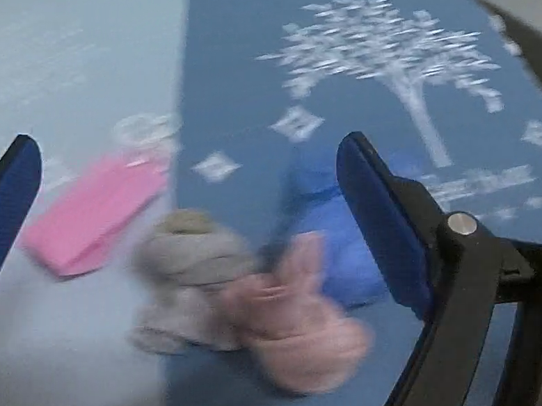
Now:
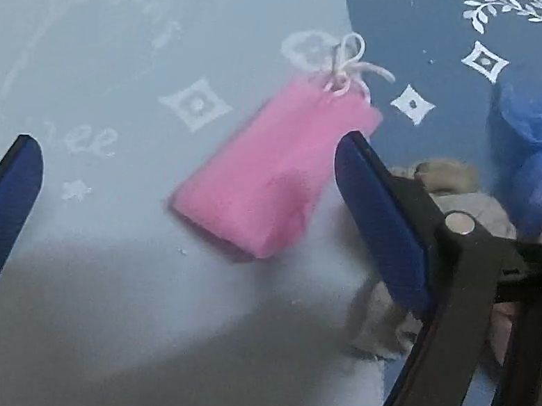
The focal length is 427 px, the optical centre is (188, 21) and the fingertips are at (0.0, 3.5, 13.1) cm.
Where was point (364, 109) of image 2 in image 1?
[153, 176]
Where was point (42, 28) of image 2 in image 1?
out of view
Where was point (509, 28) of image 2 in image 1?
[333, 89]
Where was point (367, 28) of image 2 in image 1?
[189, 107]
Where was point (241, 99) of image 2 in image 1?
[82, 169]
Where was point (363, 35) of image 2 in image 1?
[183, 113]
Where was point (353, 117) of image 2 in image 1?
[146, 182]
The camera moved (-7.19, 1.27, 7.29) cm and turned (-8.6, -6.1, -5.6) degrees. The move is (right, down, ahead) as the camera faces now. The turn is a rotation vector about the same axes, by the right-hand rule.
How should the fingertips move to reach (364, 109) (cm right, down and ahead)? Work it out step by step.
In image 1: (153, 176)
Lens distortion: too large to triangulate
Depth by eye ~ 15.9 cm
Right of the camera ~ 7.1 cm
Down from the camera ~ 3.6 cm
Offset = (right, down, depth) - fingertips = (7.1, 3.6, 15.9) - (0.0, 3.5, 13.1) = (7.1, 0.1, 2.8) cm
Between the fingers? no
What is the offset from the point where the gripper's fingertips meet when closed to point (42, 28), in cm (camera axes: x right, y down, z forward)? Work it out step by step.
In image 1: out of view, so can't triangulate
Depth by eye ~ 23.6 cm
Right of the camera ~ -8.4 cm
Down from the camera ~ 0.4 cm
Offset = (right, down, depth) - fingertips = (-8.4, 0.4, 23.6) - (0.0, 3.5, 13.1) = (-8.4, -3.1, 10.5) cm
Between the fingers? no
